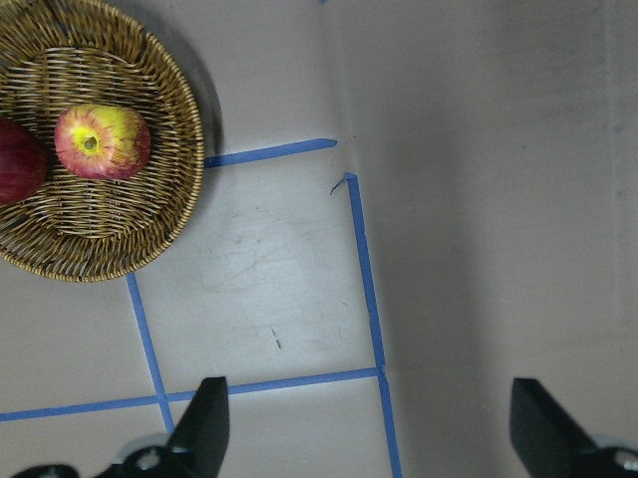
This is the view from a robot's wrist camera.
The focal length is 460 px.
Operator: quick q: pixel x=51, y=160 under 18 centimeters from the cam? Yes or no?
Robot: no
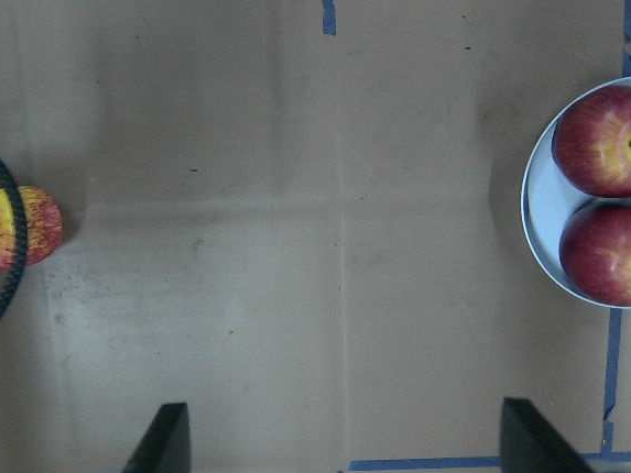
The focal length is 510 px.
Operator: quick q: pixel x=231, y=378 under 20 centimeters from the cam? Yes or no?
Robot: no
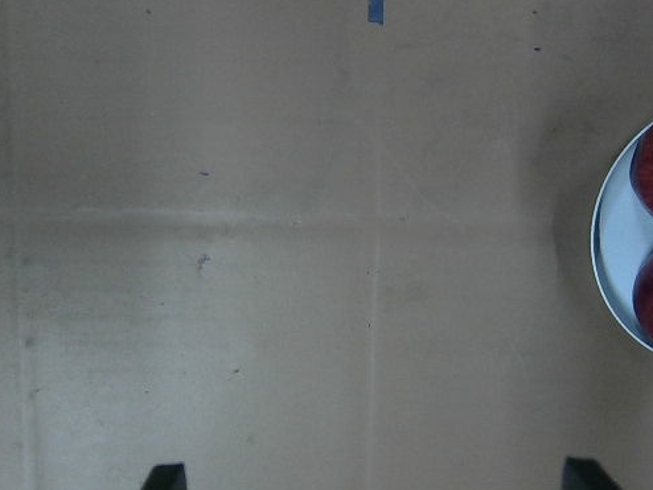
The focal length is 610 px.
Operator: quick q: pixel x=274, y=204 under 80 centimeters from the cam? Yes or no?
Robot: yes
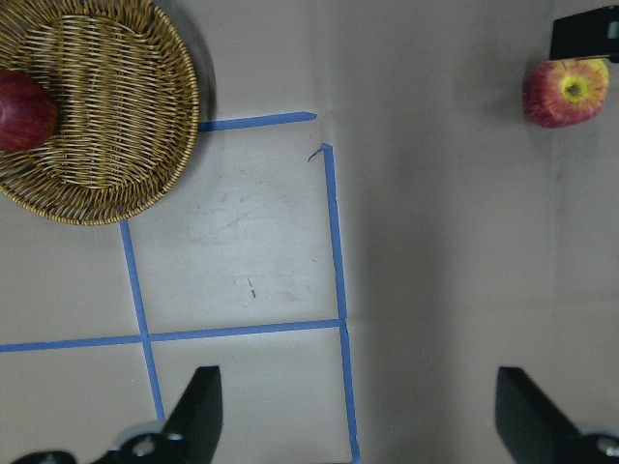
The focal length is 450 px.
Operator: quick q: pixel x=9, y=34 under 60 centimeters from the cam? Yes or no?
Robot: yes
